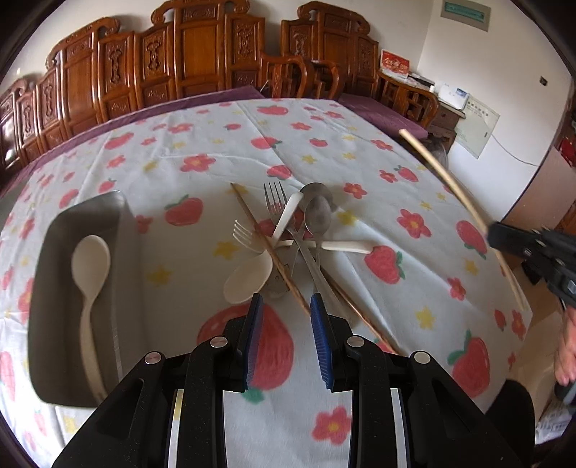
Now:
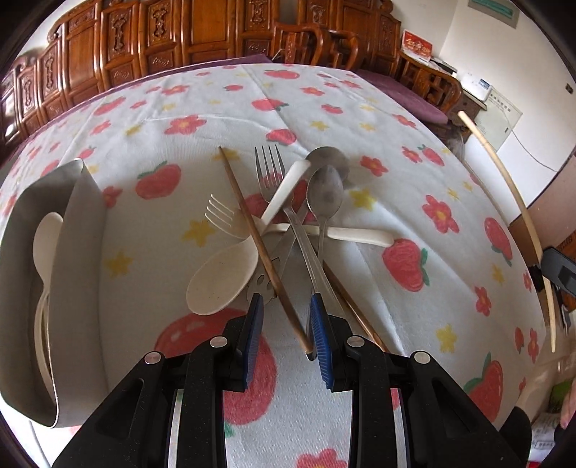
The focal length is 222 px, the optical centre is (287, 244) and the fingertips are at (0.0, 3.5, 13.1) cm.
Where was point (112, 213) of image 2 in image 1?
[146, 237]
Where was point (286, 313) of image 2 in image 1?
[298, 301]
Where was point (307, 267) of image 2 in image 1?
[309, 270]
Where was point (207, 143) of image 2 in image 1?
[220, 179]
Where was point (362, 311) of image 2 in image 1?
[352, 299]
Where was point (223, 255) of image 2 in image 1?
[247, 265]
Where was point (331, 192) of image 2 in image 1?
[322, 216]
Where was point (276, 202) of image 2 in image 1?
[281, 224]
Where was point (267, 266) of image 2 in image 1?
[281, 269]
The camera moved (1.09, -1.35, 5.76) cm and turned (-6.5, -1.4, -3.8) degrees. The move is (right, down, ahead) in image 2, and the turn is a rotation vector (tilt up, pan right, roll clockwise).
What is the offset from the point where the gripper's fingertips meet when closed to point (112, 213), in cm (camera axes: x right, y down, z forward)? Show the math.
In image 1: (146, 237)
Lens distortion: too large to triangulate
Estimated depth ≈ 15.6 cm
Right of the camera ≈ -16.3 cm
Down from the camera ≈ -2.9 cm
From the fingertips = (right, down, depth) − fingertips = (-16.3, -2.9, 15.6) − (0.0, 3.5, 13.1) = (-16.3, -6.4, 2.5) cm
Between the fingers? no
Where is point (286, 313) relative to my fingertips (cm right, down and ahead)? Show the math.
In image 1: (298, 301)
Lens distortion: small
With the camera's turn undone = (298, 301) rotated by (6.5, 1.4, 3.8) degrees = (300, 276)
Parallax in y = 276 − 313 = -37 px
Pixels from centre = 276 − 244 = 32 px
Depth = (focal length × move down − pixels from centre × move ahead) / parallax = (222 × (-1.35) − 32 × 5.76) / (-37) = (-299.7 − 184.32) / (-37) = -484.02 / (-37) = 13.1 cm
Right of the camera = (x − centre x) × depth / focal length = (286 − 287) × 13.1 / 222 = -0.1 cm
Down from the camera = (y − centre y) × depth / focal length = (313 − 244) × 13.1 / 222 = 4.1 cm
From the fingertips = (right, down, depth) − fingertips = (-0.1, 4.1, 13.1) − (0.0, 3.5, 13.1) = (-0.1, 0.6, 0.0) cm
Between the fingers? yes
